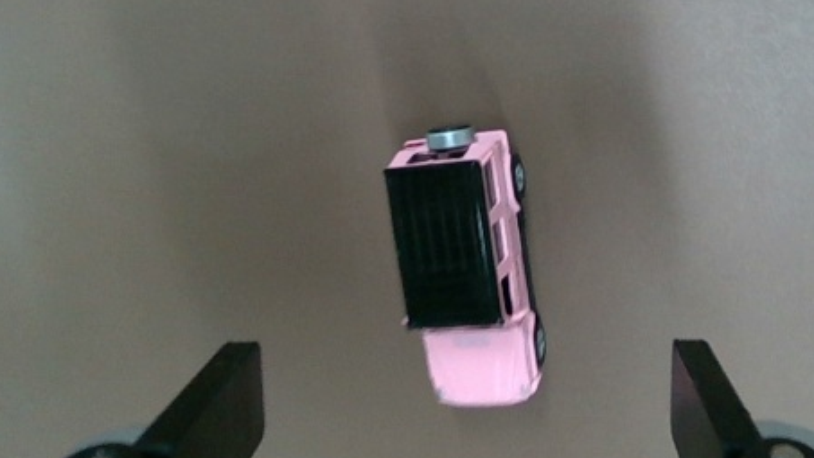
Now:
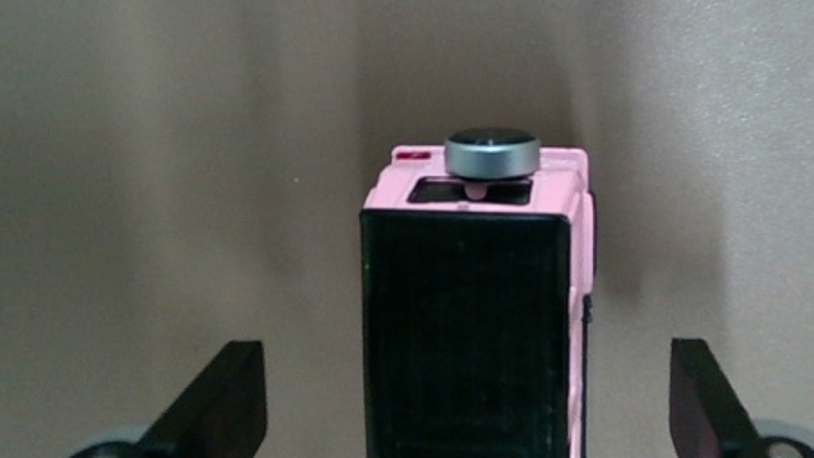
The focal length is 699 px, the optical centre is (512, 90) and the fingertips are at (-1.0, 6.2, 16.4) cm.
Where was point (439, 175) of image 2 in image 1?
[424, 151]
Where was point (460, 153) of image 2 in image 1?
[432, 138]
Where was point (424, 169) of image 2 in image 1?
[418, 149]
